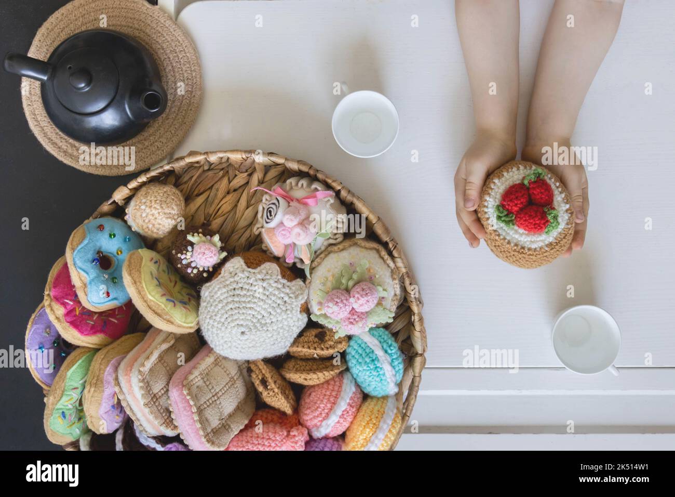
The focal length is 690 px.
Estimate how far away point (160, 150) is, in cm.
71.0
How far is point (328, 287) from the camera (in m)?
0.65
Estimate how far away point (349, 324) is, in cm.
63.2
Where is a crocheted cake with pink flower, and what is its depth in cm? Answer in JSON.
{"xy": [353, 287], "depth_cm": 63.1}
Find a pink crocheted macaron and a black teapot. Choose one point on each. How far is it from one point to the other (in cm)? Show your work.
Pink crocheted macaron: at (270, 433), depth ≈ 63.7 cm
Black teapot: at (97, 86), depth ≈ 65.1 cm
Gap in the image plane ≈ 36.5 cm
Depth gap = 65.1 − 63.7 = 1.4 cm
Distance = √(gap in the image plane² + depth gap²) = √(36.5² + 1.4²) = 36.5 cm
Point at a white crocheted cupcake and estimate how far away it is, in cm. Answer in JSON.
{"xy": [252, 308], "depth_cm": 62.5}
